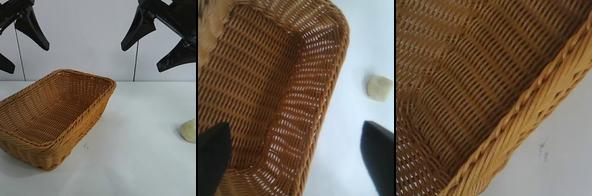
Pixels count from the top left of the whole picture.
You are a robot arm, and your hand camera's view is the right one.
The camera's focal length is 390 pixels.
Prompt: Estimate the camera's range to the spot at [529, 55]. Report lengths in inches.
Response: About 13.6 in from the camera.

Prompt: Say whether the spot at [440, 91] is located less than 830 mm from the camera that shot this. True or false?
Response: true

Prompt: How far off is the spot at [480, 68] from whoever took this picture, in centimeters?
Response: 37.8 cm, roughly.

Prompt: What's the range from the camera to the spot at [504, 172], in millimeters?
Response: 356 mm from the camera.

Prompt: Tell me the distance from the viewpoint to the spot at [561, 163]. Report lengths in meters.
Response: Looks like 0.323 m.

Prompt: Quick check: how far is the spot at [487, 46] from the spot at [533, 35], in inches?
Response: Roughly 2.0 in.

